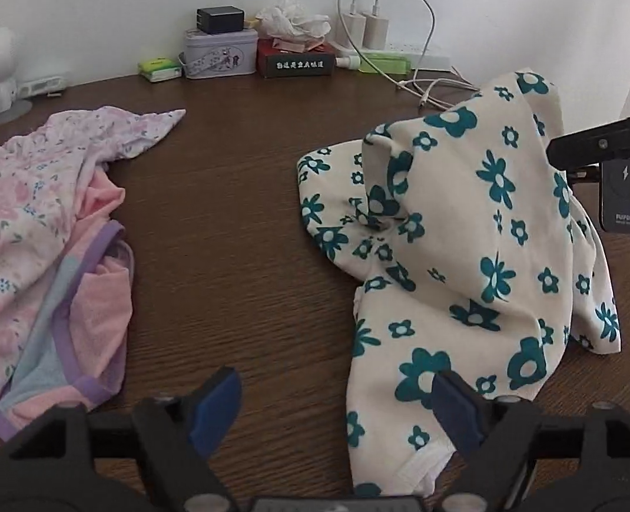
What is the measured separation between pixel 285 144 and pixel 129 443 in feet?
1.259

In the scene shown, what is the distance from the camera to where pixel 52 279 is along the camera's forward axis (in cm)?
24.0

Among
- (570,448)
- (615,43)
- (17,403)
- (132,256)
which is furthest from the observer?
(615,43)

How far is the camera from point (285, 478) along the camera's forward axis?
0.621ft

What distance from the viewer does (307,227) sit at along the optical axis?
0.324 meters

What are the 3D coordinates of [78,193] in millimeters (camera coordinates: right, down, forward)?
(-179, -48, 295)

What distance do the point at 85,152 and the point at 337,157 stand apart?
0.224m

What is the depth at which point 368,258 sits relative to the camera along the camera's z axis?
281 mm

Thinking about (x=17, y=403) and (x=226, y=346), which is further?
(x=226, y=346)

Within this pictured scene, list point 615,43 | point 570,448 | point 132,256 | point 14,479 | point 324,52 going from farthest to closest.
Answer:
point 615,43 > point 324,52 > point 132,256 > point 570,448 > point 14,479

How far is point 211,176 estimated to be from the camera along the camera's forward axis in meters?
0.380

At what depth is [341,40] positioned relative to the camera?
0.659 m

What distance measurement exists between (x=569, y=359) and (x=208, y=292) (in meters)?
0.243

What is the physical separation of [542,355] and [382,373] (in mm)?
88

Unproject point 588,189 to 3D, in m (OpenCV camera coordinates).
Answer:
(0.319, -0.081, 0.438)

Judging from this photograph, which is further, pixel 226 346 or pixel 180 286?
pixel 180 286

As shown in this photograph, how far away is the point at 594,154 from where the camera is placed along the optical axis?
0.609ft

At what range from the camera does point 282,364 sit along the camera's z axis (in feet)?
0.784

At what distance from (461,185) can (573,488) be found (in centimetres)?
18.9

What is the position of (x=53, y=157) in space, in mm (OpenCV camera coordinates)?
(-223, -85, 319)

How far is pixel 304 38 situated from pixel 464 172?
18.24 inches

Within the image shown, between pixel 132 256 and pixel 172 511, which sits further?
pixel 132 256

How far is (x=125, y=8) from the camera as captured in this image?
1.755ft
